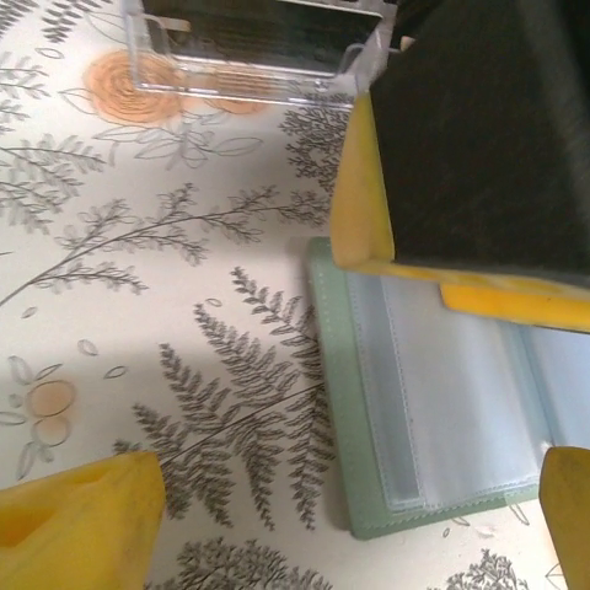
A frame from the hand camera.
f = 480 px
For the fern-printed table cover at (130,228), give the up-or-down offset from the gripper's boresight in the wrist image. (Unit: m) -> In the wrist view, the vertical jog that puts the tool tip in line with the fern-printed table cover is 0.018 meters up.
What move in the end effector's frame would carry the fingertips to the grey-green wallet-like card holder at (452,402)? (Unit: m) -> The fingertips will meet the grey-green wallet-like card holder at (452,402) after a gripper-frame move of 0.039 meters right, 0.042 meters down and 0.075 meters forward.
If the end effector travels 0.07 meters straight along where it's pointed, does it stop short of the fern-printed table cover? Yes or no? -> Yes.
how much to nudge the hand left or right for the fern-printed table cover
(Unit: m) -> Relative to the jaws, the side-to-side position of the fern-printed table cover is 0.080 meters left.
